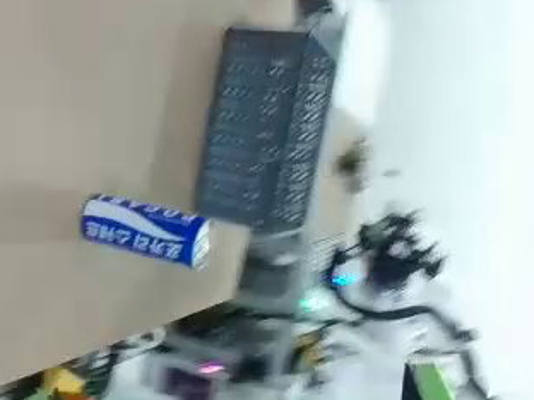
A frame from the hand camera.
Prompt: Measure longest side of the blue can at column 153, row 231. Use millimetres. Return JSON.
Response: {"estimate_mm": 139}

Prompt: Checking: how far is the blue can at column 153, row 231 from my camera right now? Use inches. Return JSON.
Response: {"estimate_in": 24}

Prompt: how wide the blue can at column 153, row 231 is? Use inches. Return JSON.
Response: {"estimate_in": 2}

